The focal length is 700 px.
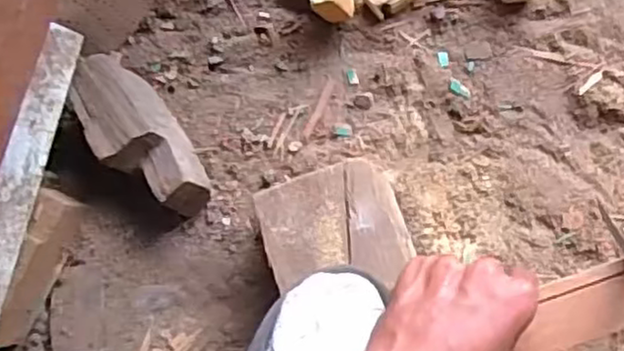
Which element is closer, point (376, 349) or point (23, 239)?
point (376, 349)

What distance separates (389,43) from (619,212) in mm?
251

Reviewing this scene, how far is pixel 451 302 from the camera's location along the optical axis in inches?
15.66

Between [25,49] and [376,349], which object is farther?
[25,49]

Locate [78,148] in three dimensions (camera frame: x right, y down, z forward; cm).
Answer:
(-19.2, -2.4, 60.8)

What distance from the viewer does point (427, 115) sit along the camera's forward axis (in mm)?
610

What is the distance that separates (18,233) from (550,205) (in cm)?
43.6

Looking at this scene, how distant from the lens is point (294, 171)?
625 millimetres

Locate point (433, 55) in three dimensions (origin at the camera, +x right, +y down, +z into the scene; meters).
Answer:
(0.109, -0.108, 0.611)

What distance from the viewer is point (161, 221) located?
0.63 m

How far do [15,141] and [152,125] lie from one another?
0.10 meters

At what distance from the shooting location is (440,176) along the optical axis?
608mm

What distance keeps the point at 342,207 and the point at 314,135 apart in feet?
0.35

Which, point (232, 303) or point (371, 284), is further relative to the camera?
point (232, 303)

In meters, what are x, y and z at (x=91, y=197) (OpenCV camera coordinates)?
(-0.184, 0.018, 0.618)

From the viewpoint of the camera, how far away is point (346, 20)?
608 mm

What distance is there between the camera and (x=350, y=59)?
62.2 cm

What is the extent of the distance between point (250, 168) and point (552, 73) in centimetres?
28.3

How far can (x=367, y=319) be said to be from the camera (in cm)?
43.9

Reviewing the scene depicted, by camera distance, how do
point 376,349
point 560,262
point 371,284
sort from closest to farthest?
1. point 376,349
2. point 371,284
3. point 560,262

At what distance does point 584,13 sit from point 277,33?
0.913 ft

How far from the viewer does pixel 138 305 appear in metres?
0.64

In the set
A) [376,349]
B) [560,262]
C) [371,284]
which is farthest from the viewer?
[560,262]
